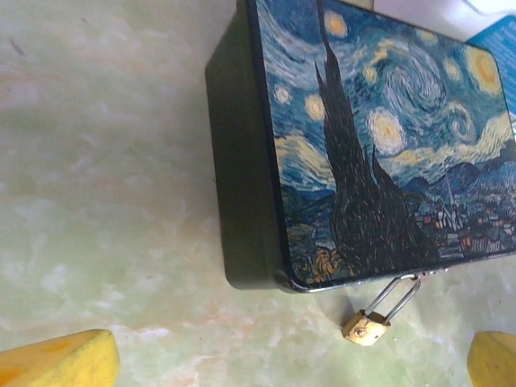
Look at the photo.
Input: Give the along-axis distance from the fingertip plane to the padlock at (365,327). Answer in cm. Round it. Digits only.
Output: 12
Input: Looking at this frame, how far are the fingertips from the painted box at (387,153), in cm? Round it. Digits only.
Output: 15
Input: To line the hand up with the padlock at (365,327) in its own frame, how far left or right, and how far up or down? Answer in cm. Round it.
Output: 6 right / 13 down
